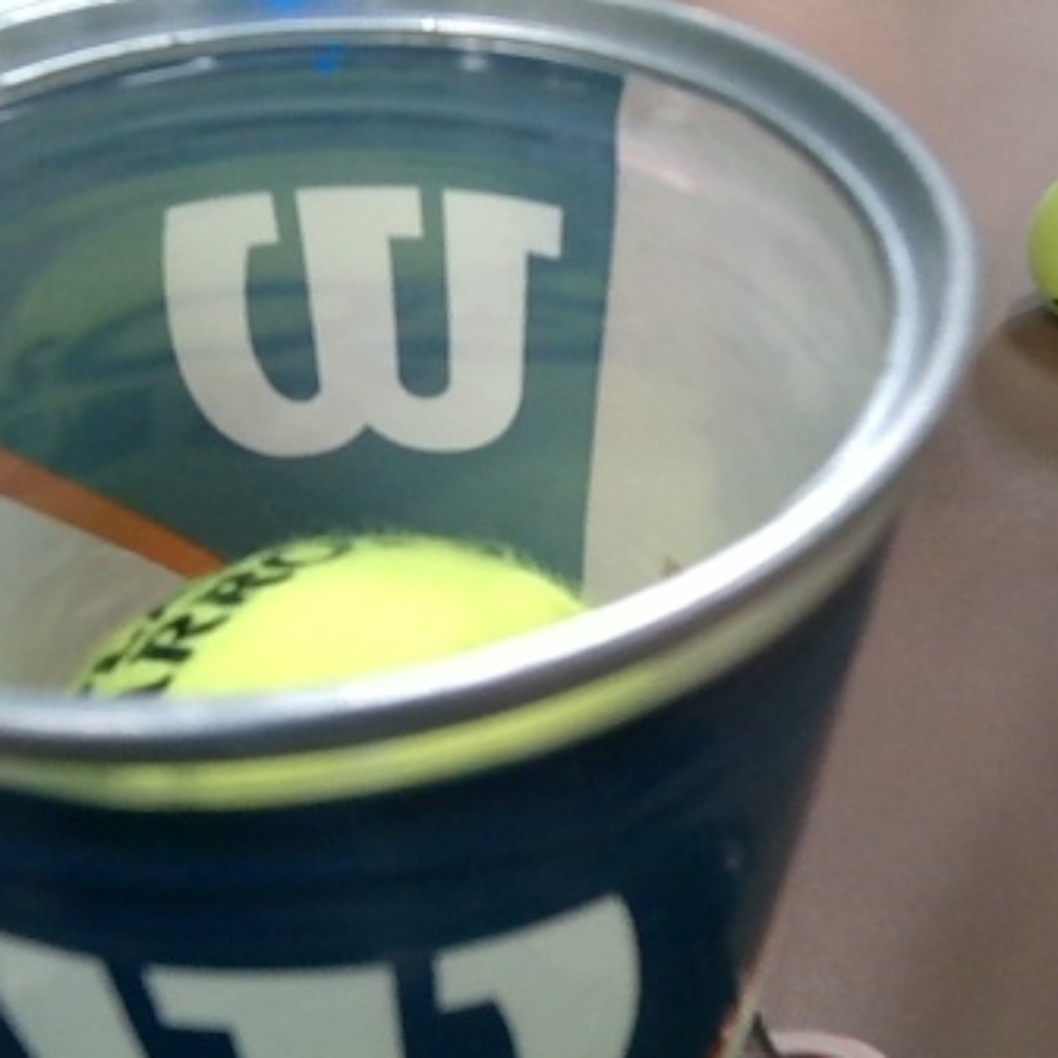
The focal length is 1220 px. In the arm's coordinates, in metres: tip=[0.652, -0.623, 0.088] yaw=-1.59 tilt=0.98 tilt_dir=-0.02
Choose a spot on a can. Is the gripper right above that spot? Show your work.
Can: pixel (335, 1031)
Where the gripper would land: (389, 997)
Error right in the image ≈ 0.004 m
Error up in the image ≈ -0.051 m
Image right, in the arm's axes = (cos(yaw), sin(yaw)) = (cos(-1.59), sin(-1.59)) = (-0.019, -1.000)
Image up, in the arm's axes = (-sin(yaw), cos(yaw)) = (1.000, -0.019)
Move = error right · image right + error up · image up = 0.004 · (-0.019, -1.000) + (-0.051) · (1.000, -0.019) = (-0.051, -0.003) m
Target = tip + move = (0.652, -0.623) + (-0.051, -0.003) = (0.601, -0.626) m
Distance to move = √((-0.051)² + (-0.003)²) = 0.051 m
Lined up (within 0.02 m)? 0.051 ≥ 0.02, so no
